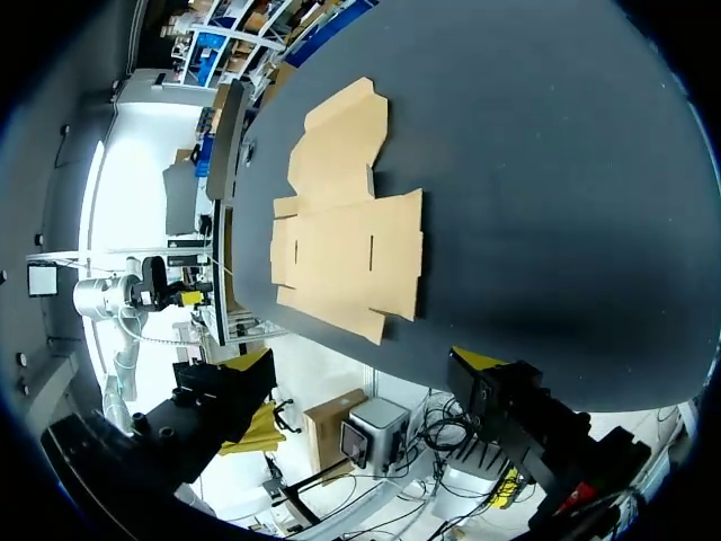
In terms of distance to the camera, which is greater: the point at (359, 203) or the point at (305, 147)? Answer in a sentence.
Measured from the camera, the farther of the point at (359, 203) and the point at (305, 147) is the point at (305, 147).
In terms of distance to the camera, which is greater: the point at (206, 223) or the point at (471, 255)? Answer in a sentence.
Measured from the camera, the farther of the point at (206, 223) and the point at (471, 255) is the point at (206, 223).
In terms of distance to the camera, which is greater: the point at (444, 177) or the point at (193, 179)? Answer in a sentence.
Measured from the camera, the farther of the point at (444, 177) and the point at (193, 179) is the point at (193, 179).
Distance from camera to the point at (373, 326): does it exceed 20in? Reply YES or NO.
NO
